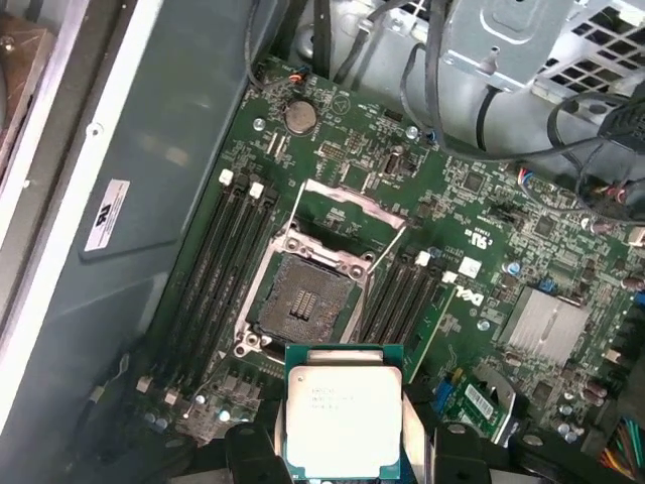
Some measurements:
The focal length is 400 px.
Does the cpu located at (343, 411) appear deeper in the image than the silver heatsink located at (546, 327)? no
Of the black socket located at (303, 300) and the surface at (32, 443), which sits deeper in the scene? The black socket located at (303, 300), by depth.
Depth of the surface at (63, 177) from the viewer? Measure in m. Close to 0.12 m.
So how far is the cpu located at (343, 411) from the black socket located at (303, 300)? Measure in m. I get 0.13 m.
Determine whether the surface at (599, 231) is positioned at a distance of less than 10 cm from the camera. no
